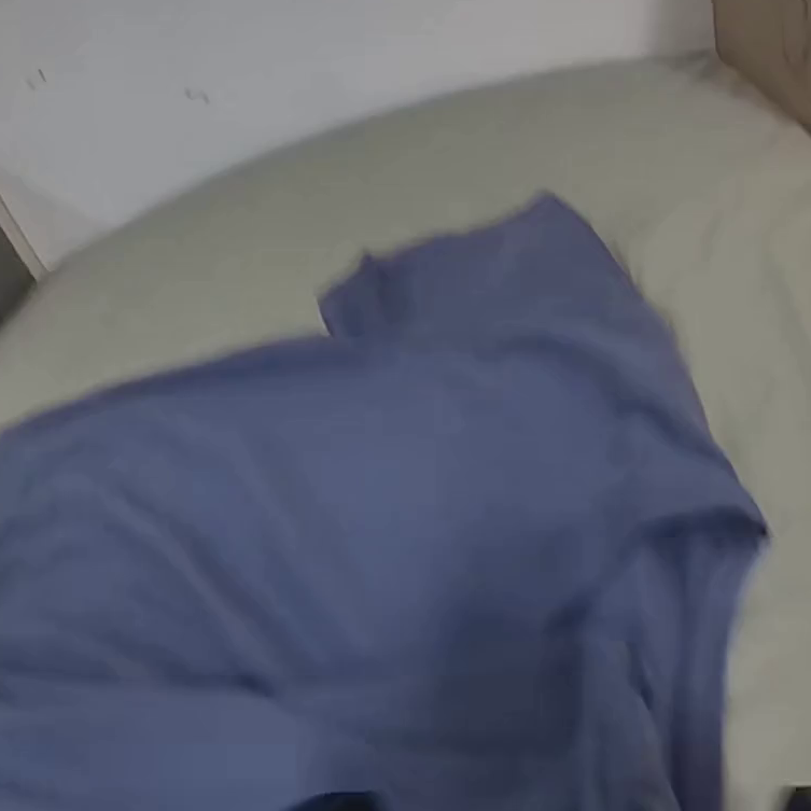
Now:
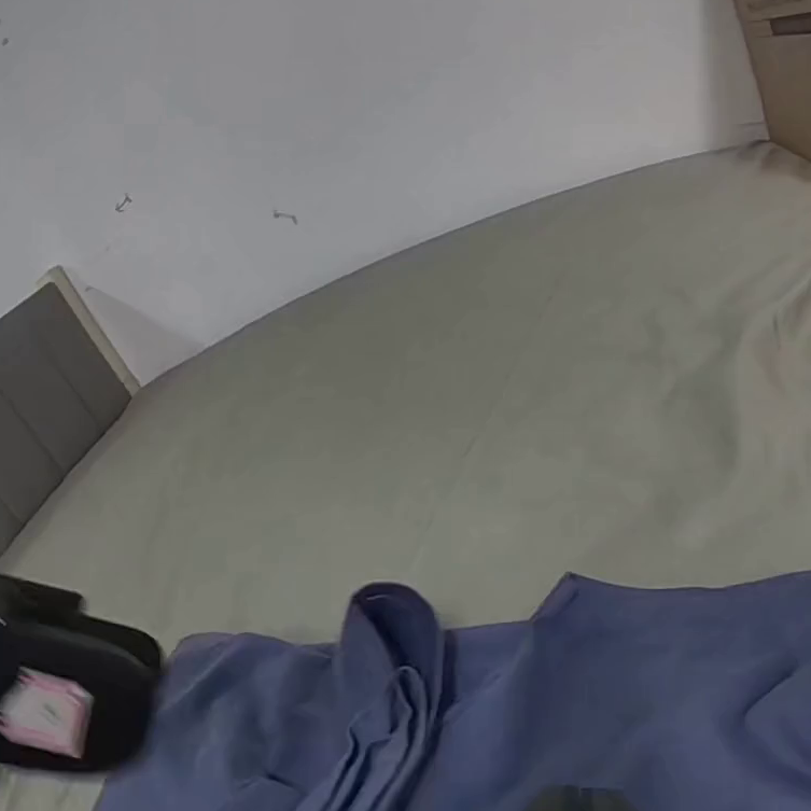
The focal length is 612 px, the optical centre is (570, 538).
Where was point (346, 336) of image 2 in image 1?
[229, 228]
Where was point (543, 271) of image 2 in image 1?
[430, 170]
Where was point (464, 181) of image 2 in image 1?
[384, 66]
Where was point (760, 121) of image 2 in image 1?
[709, 32]
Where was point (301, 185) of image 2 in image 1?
[215, 64]
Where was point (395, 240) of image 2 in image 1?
[308, 124]
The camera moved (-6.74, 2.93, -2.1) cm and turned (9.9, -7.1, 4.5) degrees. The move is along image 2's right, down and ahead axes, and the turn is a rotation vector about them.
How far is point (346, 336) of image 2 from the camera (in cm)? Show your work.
In image 1: (229, 228)
Lens distortion: too large to triangulate
Depth by eye ≈ 74.0 cm
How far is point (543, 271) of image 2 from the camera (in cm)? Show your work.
In image 1: (430, 170)
Lens distortion: too large to triangulate
Depth by eye ≈ 65.5 cm
